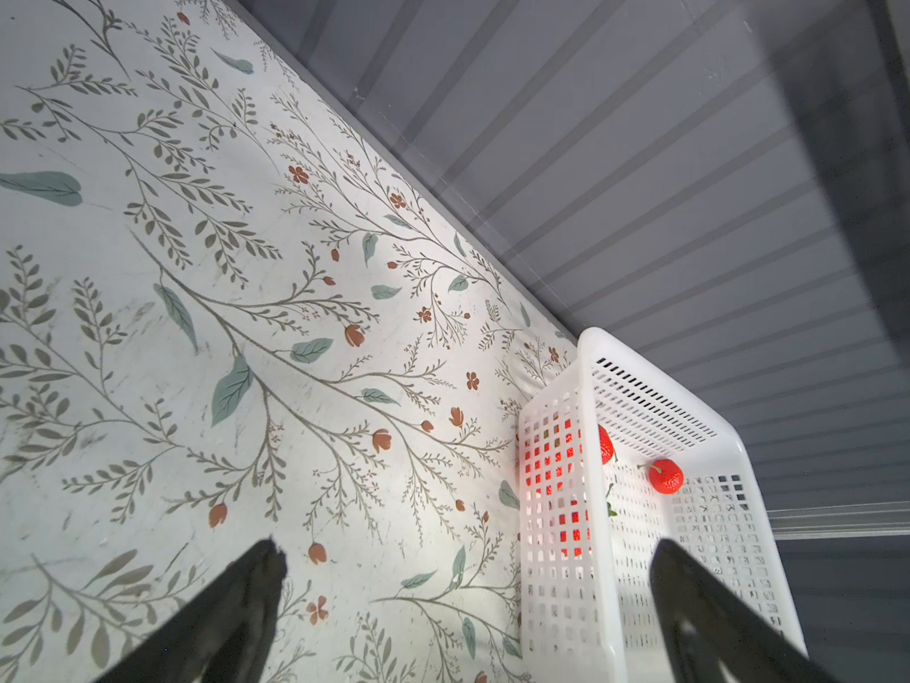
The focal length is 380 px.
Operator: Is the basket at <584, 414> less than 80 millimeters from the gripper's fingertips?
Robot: no
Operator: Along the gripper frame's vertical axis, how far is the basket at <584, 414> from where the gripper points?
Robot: 70 millimeters down
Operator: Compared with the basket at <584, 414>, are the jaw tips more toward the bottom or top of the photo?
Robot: bottom
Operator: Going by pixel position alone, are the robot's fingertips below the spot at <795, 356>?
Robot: yes
